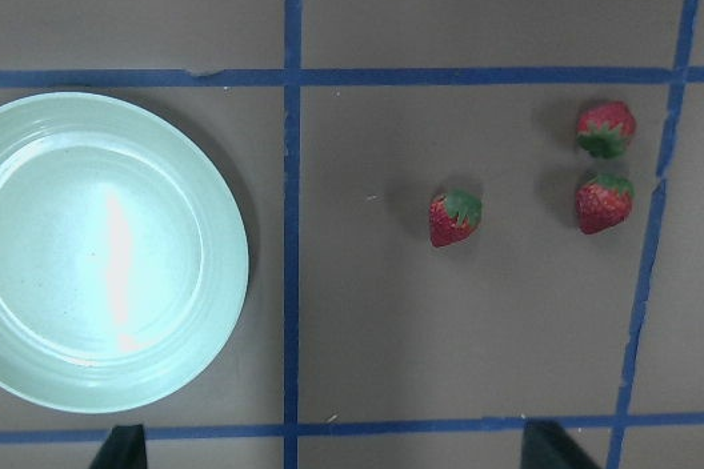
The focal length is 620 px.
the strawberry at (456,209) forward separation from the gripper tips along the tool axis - 22.9 cm
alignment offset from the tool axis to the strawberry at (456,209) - 8.4 cm right, then 4.0 cm up
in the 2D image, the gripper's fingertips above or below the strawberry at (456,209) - below
